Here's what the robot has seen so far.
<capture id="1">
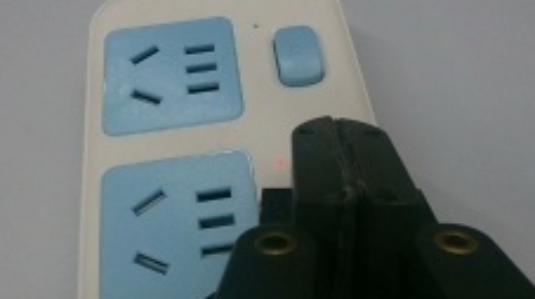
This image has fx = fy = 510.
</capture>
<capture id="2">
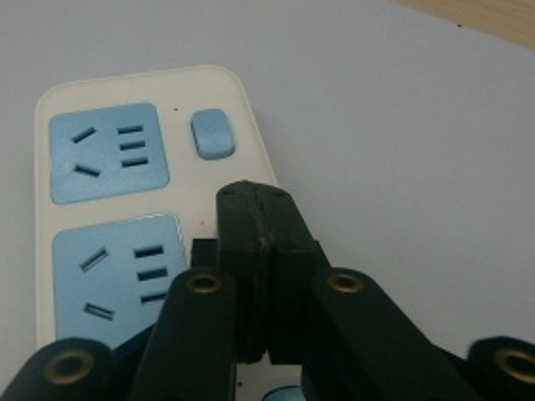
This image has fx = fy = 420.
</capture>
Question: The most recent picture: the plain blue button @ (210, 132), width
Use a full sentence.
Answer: The width across the plain blue button @ (210, 132) works out to 1.3cm.

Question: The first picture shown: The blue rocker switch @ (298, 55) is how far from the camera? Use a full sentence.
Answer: The distance between the camera and the blue rocker switch @ (298, 55) comes out to 13.2cm.

